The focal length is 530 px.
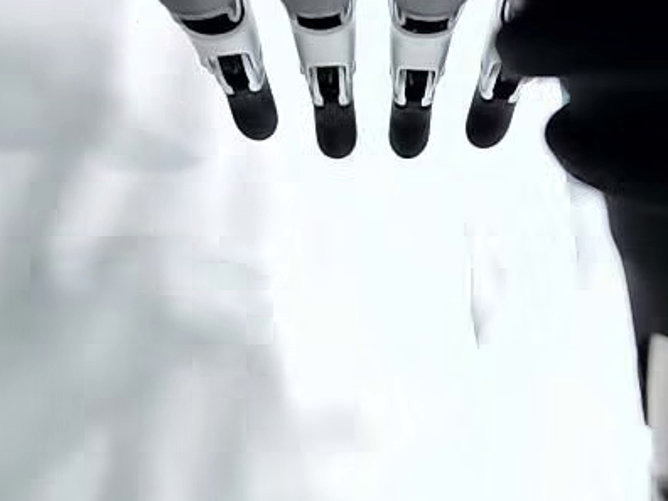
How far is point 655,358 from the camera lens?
0.197 feet

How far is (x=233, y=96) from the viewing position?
0.601 feet

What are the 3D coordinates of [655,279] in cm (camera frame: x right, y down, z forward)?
(3.3, 0.3, 5.2)

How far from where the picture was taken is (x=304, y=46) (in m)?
0.134

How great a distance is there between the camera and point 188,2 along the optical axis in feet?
0.331

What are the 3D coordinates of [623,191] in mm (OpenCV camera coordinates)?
(28, -6, 50)

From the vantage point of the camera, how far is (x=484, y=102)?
6.52 inches

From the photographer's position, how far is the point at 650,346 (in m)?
0.060

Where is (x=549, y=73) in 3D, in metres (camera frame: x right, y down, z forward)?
(0.022, -0.018, 0.053)

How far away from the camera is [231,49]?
15.5 centimetres

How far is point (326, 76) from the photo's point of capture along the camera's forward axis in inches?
5.64

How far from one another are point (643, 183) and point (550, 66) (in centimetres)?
1.5

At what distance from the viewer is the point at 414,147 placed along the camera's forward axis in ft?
0.662
